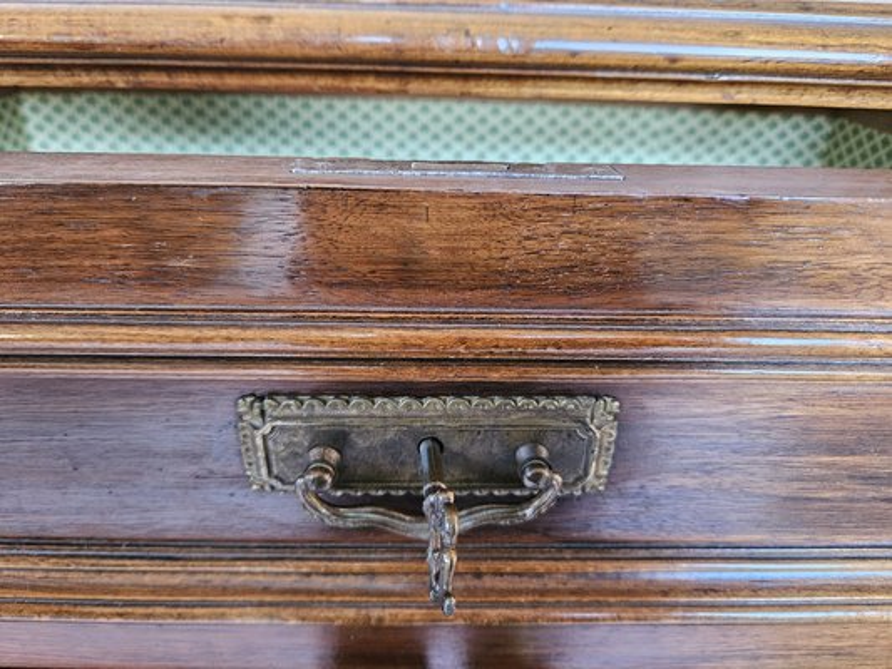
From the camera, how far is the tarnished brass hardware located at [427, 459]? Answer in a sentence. Measured from the camera, the tarnished brass hardware located at [427, 459] is 13.0 in away.
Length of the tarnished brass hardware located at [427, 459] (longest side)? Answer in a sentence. The longest measurement of the tarnished brass hardware located at [427, 459] is around 4.2 in.
